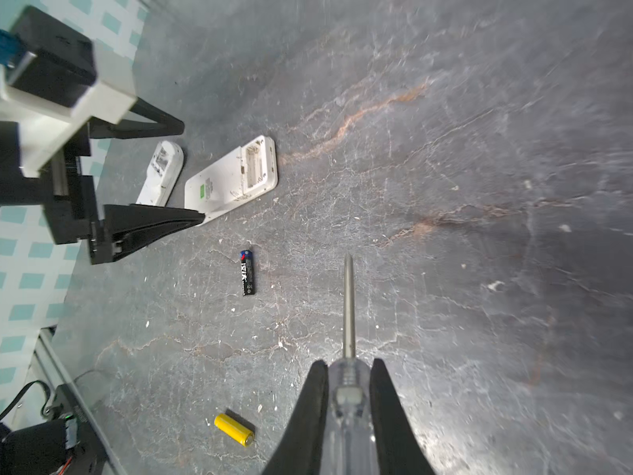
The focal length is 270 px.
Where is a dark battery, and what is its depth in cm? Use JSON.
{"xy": [247, 258], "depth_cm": 26.6}
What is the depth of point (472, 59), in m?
0.190
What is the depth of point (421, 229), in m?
0.188
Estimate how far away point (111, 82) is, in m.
0.156
